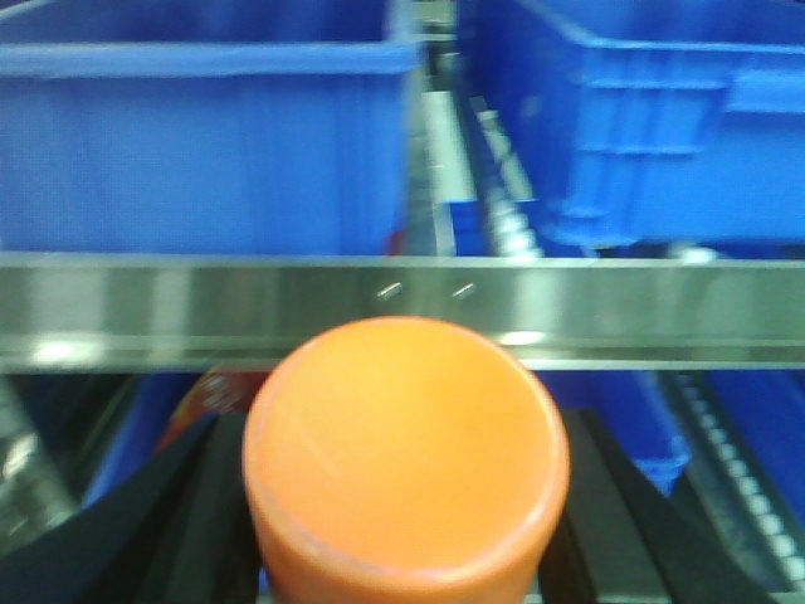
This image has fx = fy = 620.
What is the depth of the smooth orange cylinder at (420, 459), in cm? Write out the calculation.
True span ≈ 4.7 cm
Opposite edges: (243, 459), (569, 459)
Span in the image = 569 - 243 = 326 px
Distance from the camera = focal length * true span / span in the image = 620 * 4.7 / 326 = 8.9 cm
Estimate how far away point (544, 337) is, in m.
0.492
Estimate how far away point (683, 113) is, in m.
0.462
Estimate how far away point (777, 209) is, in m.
0.502
